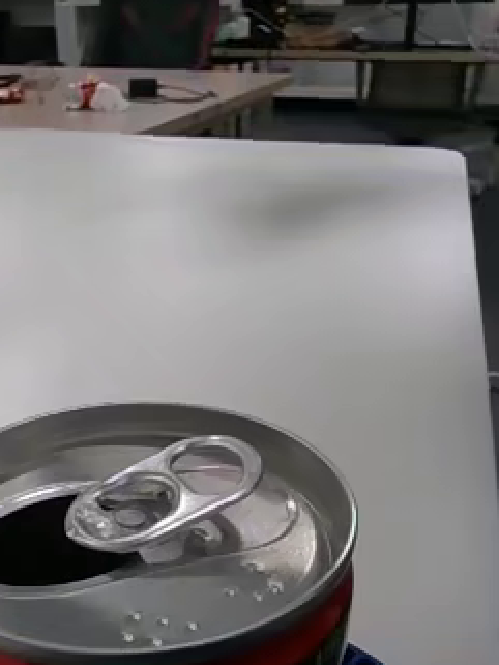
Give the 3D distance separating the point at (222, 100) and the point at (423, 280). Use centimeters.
148.6 cm
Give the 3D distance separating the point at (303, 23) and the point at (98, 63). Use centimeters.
116.9 cm
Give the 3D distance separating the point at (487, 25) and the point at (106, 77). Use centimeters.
197.8 cm
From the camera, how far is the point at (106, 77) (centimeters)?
Roughly 238.4 cm.
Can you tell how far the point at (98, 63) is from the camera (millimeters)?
3185 mm, roughly.
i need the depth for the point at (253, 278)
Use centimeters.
Approximately 51.2 cm.
